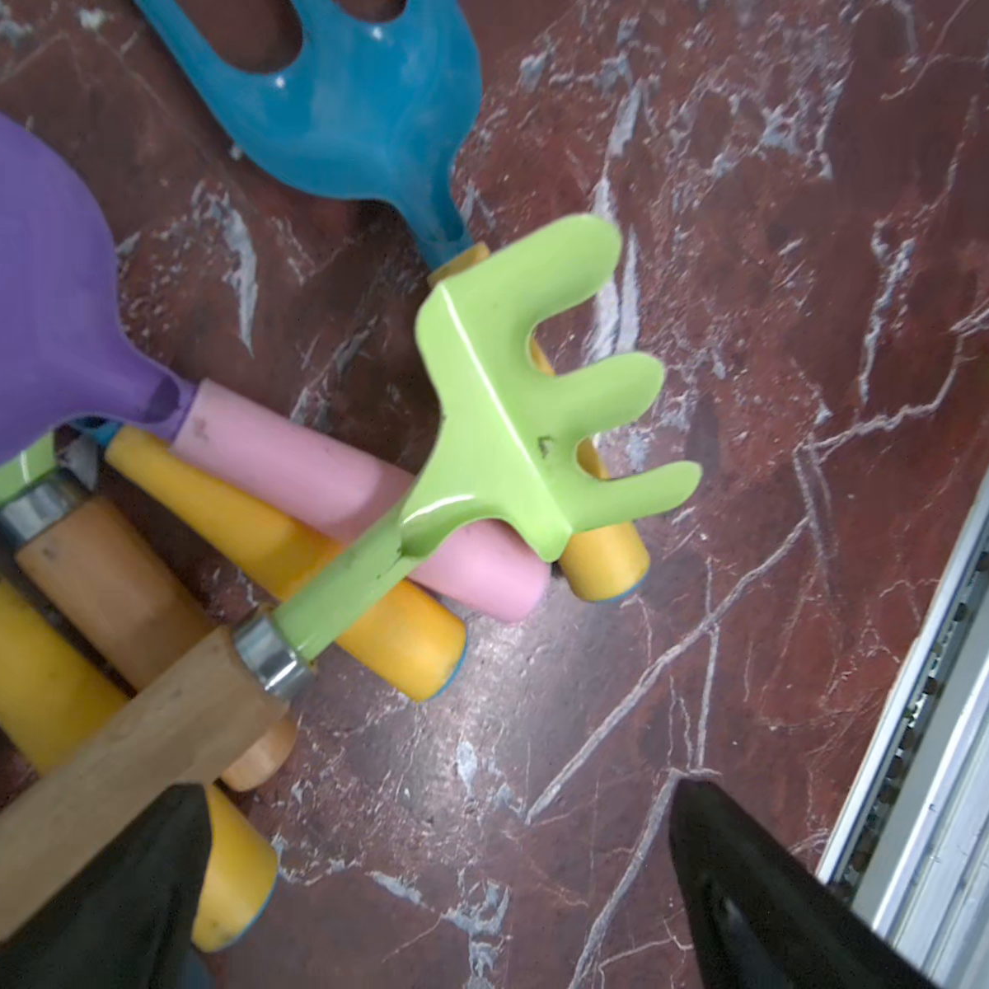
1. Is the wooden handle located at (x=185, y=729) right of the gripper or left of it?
left
